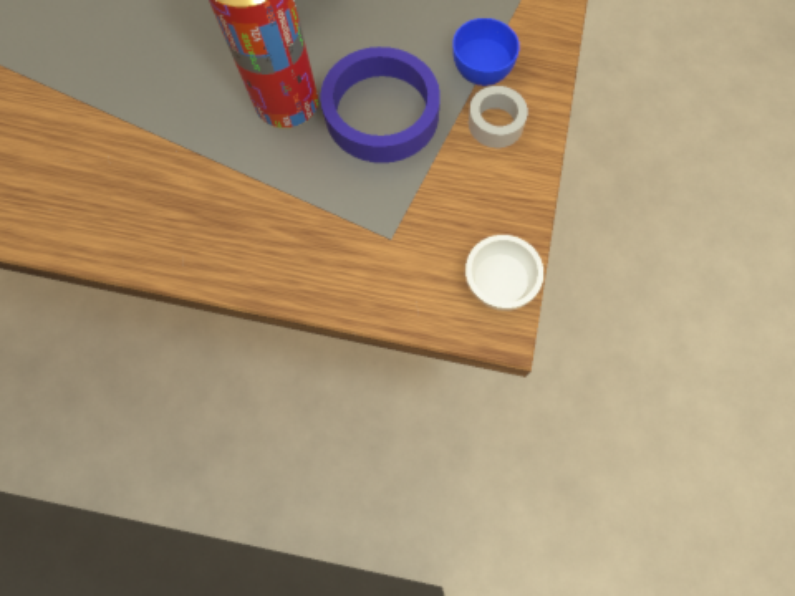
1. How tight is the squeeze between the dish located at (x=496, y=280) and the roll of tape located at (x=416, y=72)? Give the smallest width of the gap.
100 millimeters
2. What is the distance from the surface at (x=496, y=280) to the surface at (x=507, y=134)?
123 millimeters
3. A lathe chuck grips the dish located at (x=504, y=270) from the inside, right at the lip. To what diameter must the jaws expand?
49 millimeters
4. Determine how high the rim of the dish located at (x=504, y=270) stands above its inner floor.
17 millimeters
